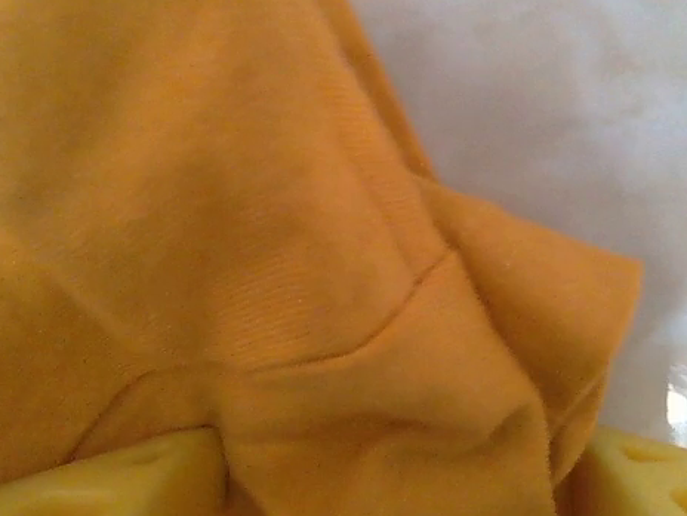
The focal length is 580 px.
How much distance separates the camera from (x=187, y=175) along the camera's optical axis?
67 millimetres

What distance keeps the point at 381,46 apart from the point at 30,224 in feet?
0.161

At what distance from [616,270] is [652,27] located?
33mm

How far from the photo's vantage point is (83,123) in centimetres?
6.7

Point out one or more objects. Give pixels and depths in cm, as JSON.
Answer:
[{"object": "cloth", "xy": [133, 169], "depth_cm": 6.7}]

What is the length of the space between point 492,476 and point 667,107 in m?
0.054

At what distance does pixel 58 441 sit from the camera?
0.082m

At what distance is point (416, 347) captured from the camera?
0.067 meters

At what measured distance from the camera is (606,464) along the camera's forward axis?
0.075 metres

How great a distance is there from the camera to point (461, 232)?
71 mm

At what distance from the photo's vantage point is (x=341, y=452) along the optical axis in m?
0.074

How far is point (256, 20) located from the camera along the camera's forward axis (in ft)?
0.213

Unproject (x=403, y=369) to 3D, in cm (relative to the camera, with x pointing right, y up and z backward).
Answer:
(0.7, -1.3, -6.7)

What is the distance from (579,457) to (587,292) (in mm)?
26

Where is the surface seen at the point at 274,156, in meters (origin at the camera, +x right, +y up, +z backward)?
(-0.008, 0.012, -0.067)
